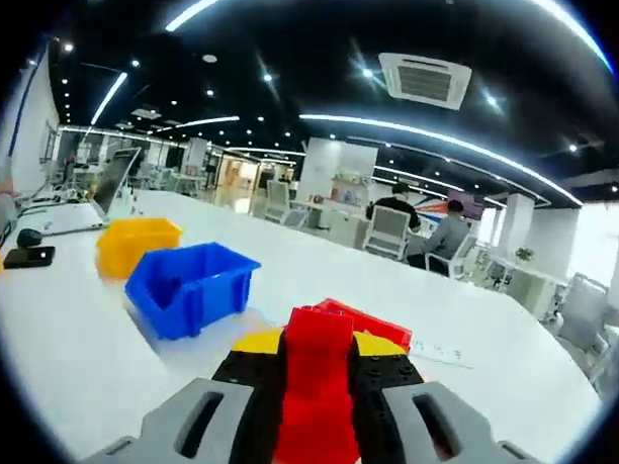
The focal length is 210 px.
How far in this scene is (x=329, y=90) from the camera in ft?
9.20

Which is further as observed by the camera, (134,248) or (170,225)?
(170,225)

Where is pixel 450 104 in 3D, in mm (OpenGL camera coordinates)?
(1662, 1528, -1784)

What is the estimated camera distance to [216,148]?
4.61 meters

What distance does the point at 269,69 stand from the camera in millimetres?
2423

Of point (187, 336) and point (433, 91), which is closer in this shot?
point (187, 336)

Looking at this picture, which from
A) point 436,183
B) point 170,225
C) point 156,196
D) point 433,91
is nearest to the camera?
point 170,225

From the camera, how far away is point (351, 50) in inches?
68.64

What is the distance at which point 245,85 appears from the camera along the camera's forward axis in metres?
2.92

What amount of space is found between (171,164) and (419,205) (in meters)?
6.47

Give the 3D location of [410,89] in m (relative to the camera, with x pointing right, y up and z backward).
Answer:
(1.153, 1.667, -1.868)

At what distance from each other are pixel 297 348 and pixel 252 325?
0.21 meters

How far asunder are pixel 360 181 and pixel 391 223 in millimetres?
1668

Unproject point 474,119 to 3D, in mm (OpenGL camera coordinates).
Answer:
(2431, 1678, -2113)

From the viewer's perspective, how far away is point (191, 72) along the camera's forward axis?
2.38 meters

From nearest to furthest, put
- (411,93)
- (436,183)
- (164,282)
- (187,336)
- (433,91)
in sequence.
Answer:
(187,336)
(164,282)
(433,91)
(411,93)
(436,183)

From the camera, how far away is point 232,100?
345.9cm

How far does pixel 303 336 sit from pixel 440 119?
3.73 m

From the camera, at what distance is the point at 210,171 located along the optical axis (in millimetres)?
4621

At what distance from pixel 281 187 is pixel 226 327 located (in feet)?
8.98

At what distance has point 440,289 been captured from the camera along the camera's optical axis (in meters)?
0.59

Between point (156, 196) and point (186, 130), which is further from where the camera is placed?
point (186, 130)

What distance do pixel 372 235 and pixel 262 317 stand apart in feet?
7.57
